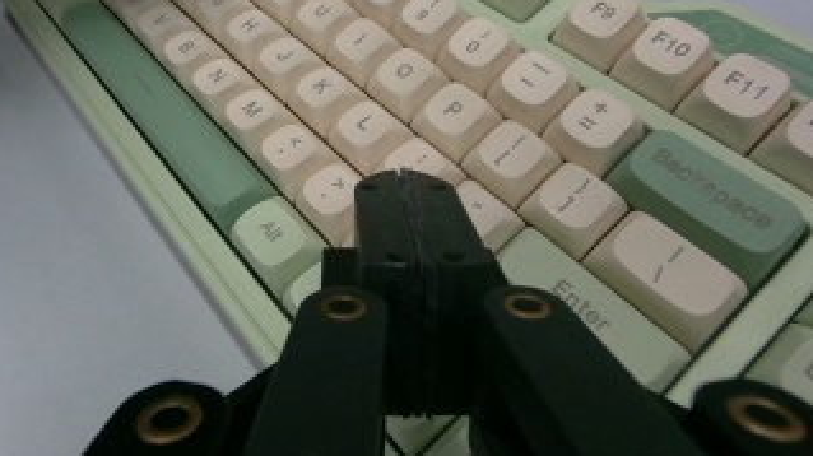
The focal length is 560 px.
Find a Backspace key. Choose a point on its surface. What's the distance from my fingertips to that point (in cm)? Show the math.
Where the fingertips would meet: pixel (394, 212), depth ~ 11.2 cm
Backspace key: pixel (712, 192), depth ~ 11.7 cm
Forward = object depth - fingertip depth = 11.7 - 11.2 = 0.5 cm
Right of the fingertips ~ 6.8 cm
Down from the fingertips ~ -0.4 cm
Distance = sqrt(forward**2 + right**2 + down**2) = sqrt(0.5**2 + 6.8**2 + (-0.4)**2) = 6.8 cm
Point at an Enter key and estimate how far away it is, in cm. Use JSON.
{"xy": [587, 299], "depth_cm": 11.4}
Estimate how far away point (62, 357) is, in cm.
15.9
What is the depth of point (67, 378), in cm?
15.6
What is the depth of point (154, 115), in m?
0.167
